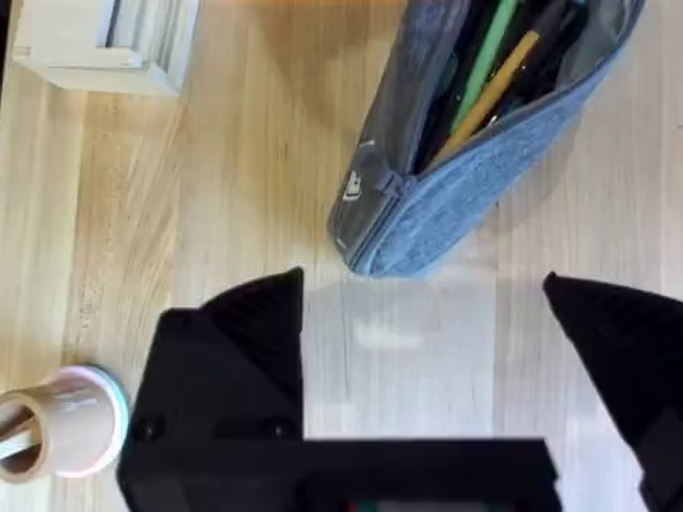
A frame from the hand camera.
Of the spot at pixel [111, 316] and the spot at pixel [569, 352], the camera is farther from the spot at pixel [111, 316].
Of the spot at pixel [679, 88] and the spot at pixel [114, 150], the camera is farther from the spot at pixel [114, 150].
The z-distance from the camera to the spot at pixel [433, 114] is 0.32 metres.
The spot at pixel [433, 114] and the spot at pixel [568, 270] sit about 0.13 metres from each other.
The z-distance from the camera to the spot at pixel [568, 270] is 0.33 metres.
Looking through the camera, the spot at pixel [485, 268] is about 0.34 metres away.
